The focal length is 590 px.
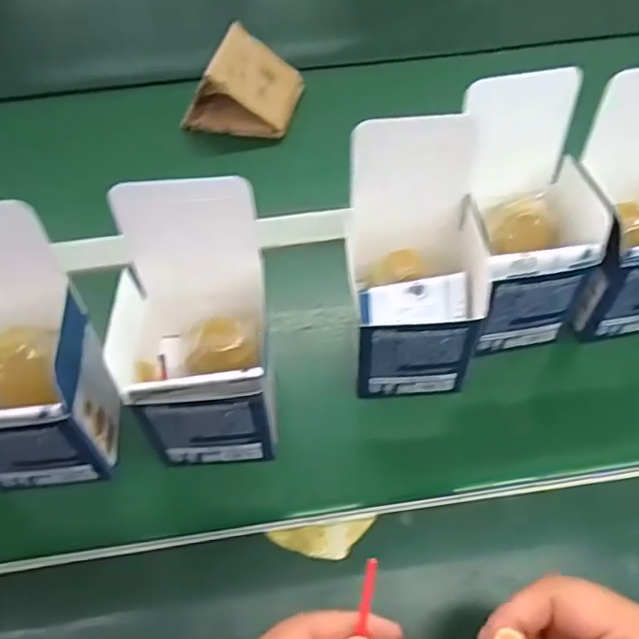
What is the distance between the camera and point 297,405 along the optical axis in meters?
0.47

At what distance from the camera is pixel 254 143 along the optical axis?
0.66m

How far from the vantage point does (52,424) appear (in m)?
0.35

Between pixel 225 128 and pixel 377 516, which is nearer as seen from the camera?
pixel 377 516

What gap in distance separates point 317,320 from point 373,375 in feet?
0.31

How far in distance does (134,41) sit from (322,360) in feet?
1.84

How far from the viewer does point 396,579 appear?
0.37 metres

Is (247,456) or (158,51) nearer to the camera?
(247,456)

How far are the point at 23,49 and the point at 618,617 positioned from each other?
2.664 ft

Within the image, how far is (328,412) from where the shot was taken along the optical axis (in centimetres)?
47.1

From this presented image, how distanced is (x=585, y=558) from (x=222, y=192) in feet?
1.03

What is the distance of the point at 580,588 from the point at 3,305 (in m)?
0.36

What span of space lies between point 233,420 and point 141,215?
0.14 metres

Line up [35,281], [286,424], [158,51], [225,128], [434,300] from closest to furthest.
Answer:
[35,281]
[434,300]
[286,424]
[225,128]
[158,51]

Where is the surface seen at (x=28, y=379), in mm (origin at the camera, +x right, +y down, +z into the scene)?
(-186, 38, 376)

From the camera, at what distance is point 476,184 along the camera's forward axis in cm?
40.4

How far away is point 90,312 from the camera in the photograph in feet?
1.29

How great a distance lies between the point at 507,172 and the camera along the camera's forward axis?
41.3cm

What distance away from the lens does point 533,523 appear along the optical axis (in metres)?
0.38

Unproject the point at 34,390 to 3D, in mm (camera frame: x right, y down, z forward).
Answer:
(-184, 46, 379)

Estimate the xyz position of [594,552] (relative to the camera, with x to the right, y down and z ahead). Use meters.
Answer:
(0.172, 0.145, 0.367)

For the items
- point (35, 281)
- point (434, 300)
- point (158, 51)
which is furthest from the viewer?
point (158, 51)

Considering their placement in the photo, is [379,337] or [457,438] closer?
[379,337]
